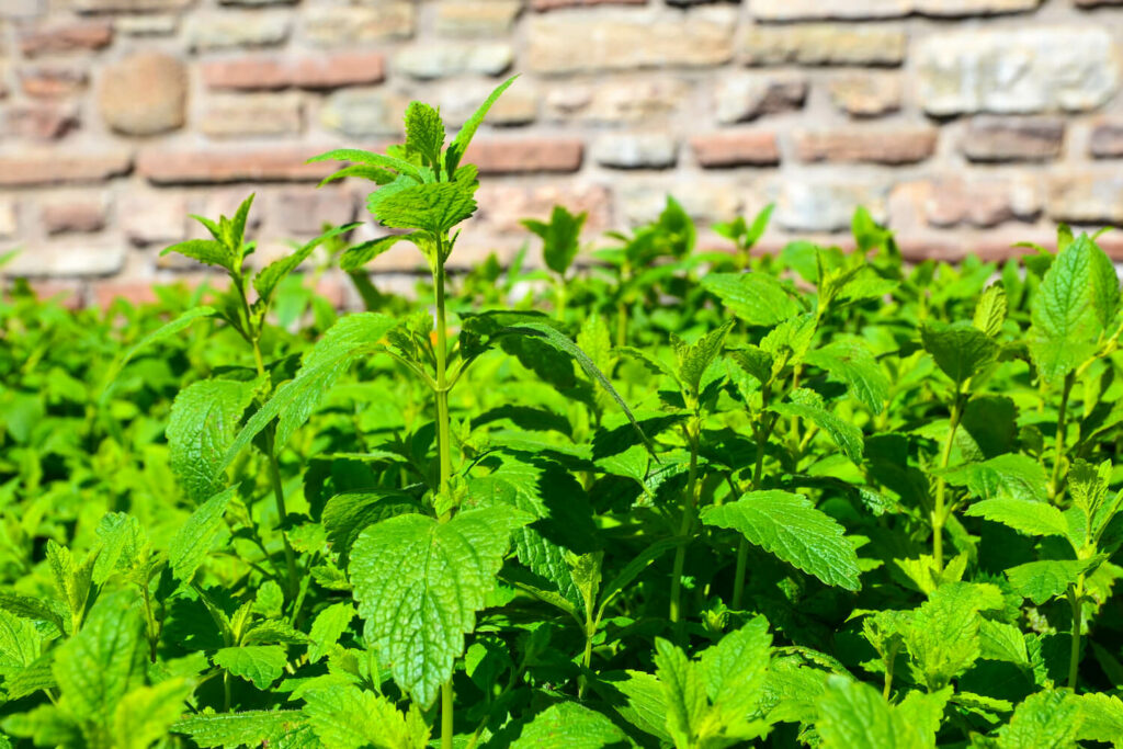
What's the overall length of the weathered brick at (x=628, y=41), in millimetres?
It's 248 millimetres long.
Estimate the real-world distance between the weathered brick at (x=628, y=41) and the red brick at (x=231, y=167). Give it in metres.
Approximately 0.534 metres.
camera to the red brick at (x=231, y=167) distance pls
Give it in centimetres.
Depth: 183.2 centimetres.
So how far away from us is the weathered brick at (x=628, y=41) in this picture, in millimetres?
Estimated at 1729 millimetres.
